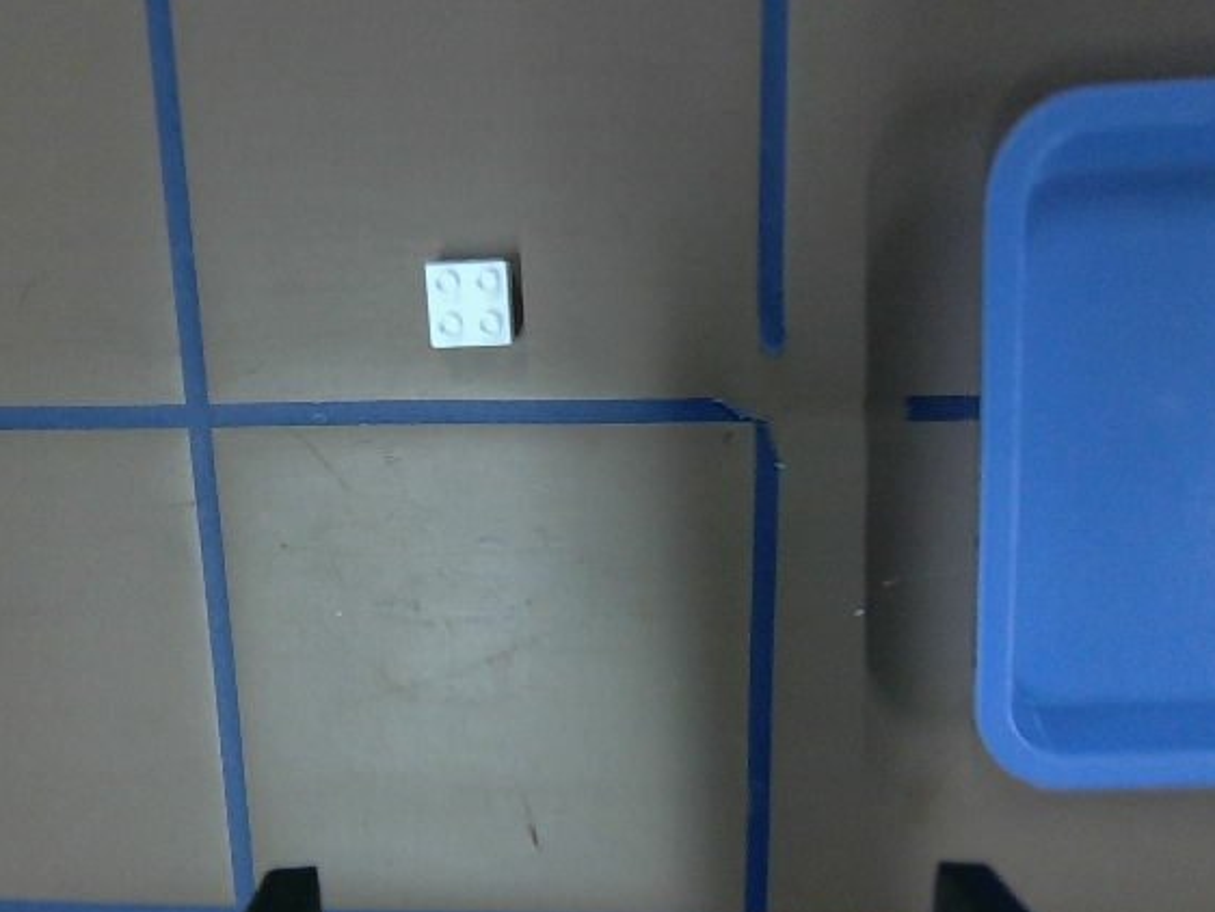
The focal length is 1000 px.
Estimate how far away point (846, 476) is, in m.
0.419
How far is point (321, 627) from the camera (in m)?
0.449
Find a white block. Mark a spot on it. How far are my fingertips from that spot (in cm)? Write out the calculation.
Where the fingertips would meet: pixel (632, 874), depth: about 16.0 cm
White block: pixel (470, 290), depth: about 39.8 cm
Ahead = object depth - fingertip depth = 39.8 - 16.0 = 23.8 cm
Right of the fingertips: about -4.7 cm
Down from the fingertips: about -14.6 cm
Distance = sqrt(ahead^2 + right^2 + down^2) = sqrt(23.8^2 + (-4.7)^2 + (-14.6)^2) = 28.3 cm
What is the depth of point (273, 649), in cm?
45.3
